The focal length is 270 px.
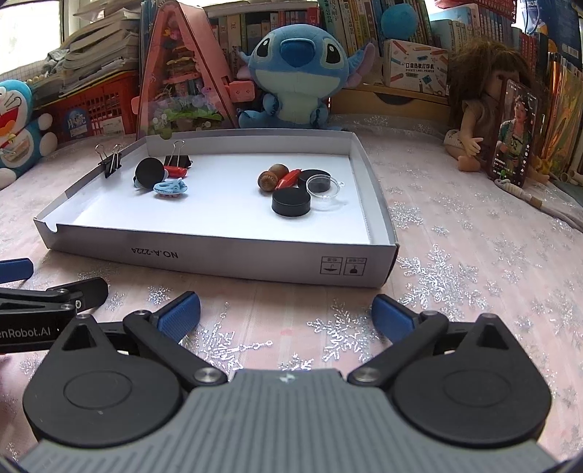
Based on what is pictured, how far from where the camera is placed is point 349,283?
0.162 meters

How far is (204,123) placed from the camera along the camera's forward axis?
15.01 inches

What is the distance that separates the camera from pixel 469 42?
0.909 ft

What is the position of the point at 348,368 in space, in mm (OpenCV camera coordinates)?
(30, 69, 124)

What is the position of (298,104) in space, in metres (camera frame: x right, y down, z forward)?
(0.015, -0.179, 0.355)

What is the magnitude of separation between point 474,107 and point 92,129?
0.757 m

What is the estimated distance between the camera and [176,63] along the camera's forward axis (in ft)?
1.092

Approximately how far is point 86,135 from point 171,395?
664 millimetres

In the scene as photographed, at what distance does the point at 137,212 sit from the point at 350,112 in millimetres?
379

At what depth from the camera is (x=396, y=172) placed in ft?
1.006

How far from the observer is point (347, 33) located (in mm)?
414

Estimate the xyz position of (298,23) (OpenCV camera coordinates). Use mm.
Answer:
(19, -382, 391)

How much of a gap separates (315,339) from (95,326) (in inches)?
4.24

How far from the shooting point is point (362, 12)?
38.3 cm

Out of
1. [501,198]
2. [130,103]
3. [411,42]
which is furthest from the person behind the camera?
[130,103]

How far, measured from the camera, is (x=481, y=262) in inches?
7.11

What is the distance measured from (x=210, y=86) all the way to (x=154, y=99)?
103 millimetres

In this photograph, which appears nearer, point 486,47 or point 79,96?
point 486,47

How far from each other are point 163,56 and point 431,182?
41.9 cm

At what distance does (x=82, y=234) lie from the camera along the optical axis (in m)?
0.162

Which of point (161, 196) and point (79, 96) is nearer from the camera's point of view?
point (161, 196)

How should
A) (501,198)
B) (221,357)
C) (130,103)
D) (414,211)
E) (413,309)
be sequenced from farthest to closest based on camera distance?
(130,103) → (501,198) → (414,211) → (413,309) → (221,357)

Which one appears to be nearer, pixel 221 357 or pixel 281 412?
pixel 281 412
